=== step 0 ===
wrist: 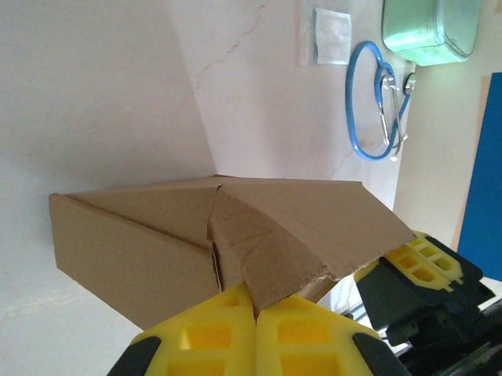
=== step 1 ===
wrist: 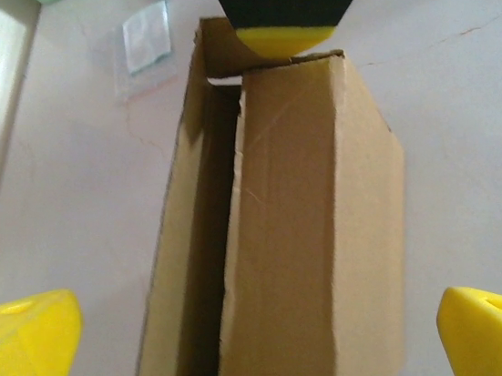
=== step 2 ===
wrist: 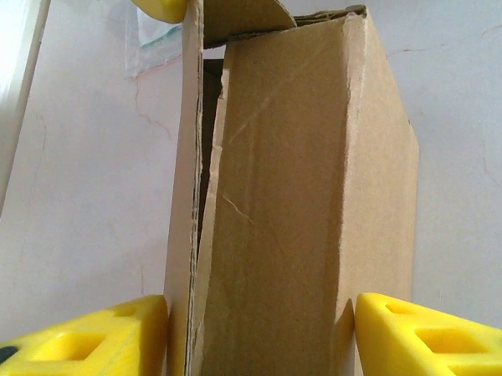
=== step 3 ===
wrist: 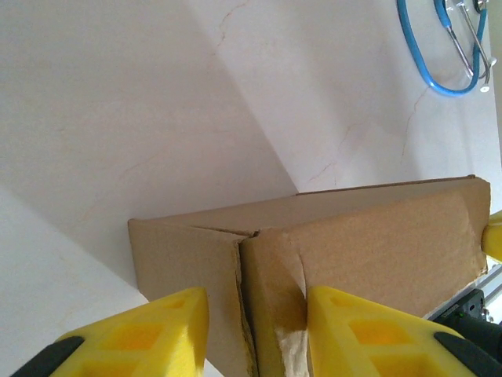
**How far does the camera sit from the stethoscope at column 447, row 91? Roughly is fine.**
About 44 centimetres.

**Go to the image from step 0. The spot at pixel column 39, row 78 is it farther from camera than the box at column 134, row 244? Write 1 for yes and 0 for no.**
1

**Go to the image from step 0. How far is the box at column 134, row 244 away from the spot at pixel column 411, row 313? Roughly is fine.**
About 15 centimetres.

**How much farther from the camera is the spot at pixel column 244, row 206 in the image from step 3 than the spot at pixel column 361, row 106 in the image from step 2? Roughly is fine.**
14 centimetres.

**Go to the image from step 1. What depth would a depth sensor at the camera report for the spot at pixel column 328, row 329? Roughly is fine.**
About 13 centimetres.

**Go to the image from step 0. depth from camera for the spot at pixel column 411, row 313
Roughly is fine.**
About 17 centimetres.

